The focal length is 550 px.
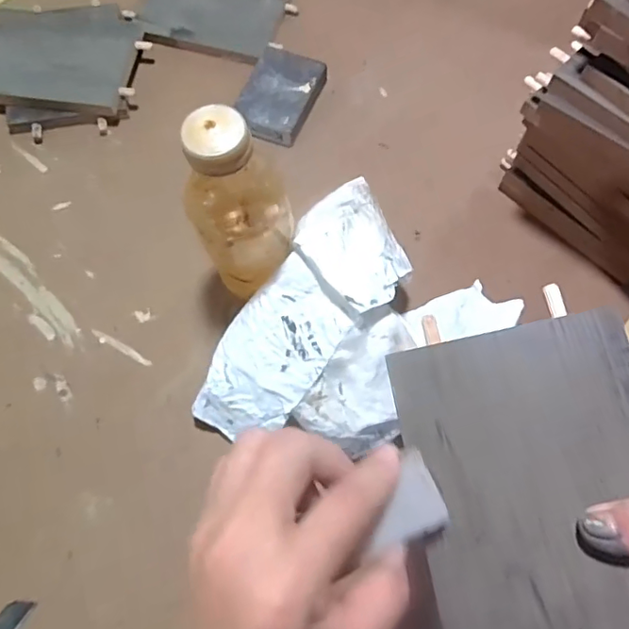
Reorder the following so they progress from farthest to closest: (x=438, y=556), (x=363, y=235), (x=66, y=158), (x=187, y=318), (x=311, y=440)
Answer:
(x=66, y=158) > (x=187, y=318) > (x=363, y=235) > (x=438, y=556) > (x=311, y=440)

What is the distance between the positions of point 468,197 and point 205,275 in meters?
0.274

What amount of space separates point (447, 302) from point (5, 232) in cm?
41.7

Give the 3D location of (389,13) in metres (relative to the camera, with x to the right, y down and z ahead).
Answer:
(0.091, -0.362, 0.626)

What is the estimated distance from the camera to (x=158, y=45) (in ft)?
1.931

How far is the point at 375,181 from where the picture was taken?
0.557m

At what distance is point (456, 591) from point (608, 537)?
0.234 ft

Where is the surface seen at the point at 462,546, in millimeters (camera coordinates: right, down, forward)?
(69, 106, 257)

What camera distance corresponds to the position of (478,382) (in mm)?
272

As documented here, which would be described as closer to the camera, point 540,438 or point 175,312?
point 540,438

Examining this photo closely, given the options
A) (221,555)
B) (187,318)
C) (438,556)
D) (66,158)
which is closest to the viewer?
(221,555)

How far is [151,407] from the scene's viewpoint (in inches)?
18.71

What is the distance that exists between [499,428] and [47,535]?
0.358 meters

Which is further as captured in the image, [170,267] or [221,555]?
[170,267]

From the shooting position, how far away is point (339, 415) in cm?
41.3

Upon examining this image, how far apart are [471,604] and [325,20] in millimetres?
603

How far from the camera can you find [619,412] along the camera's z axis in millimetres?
250

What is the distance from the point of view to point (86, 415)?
473mm

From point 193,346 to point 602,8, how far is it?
40.2 centimetres

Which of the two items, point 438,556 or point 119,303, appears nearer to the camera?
point 438,556

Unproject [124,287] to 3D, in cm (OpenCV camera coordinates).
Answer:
(-17.2, -2.7, 51.1)

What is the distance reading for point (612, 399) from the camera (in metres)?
0.251

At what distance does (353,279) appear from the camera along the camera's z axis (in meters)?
0.408
